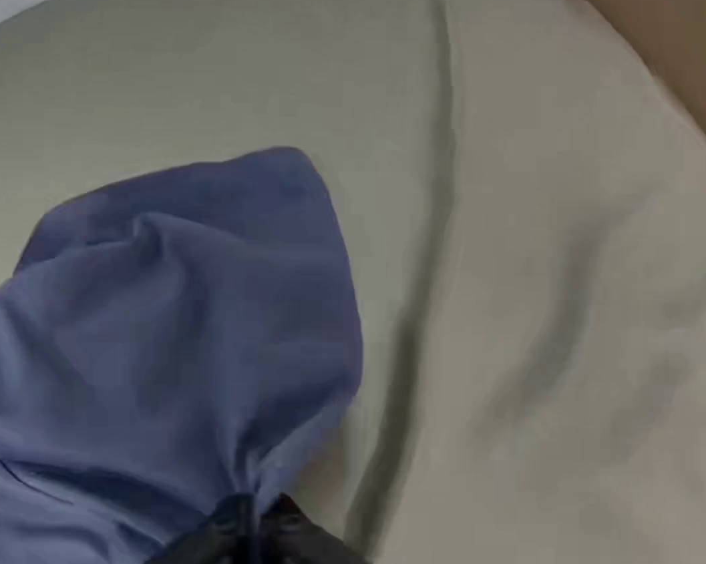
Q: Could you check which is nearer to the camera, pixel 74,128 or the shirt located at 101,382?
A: the shirt located at 101,382
